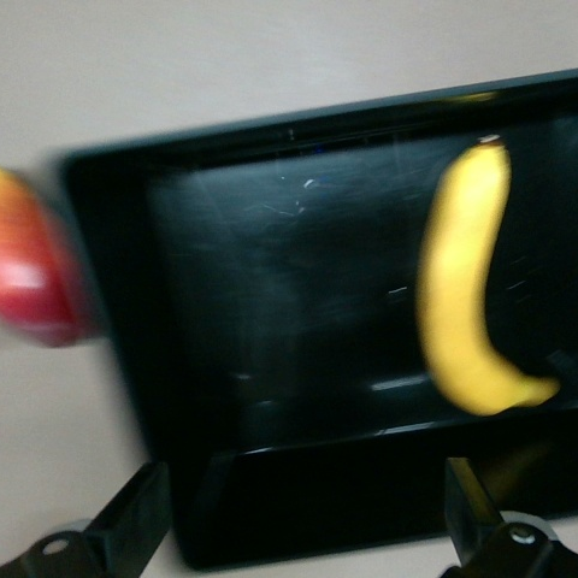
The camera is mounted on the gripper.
For this image, determine the depth of the banana located at column 464, row 295. Report lengths in centimetres.

28.9

For this image, determine the depth of the box located at column 133, row 312. Report lengths in centimetres.

25.7

In tool terms, how much left/right and up/down until the tool tip points at the banana located at column 464, row 295, in centimetres? Positive means right and up.

(8.7, 5.0)

Say the move that gets the fingers lined up with the box located at column 133, row 312. Report lengths in centimetres. Use signs: + is right and up.

(-10.4, 4.4)

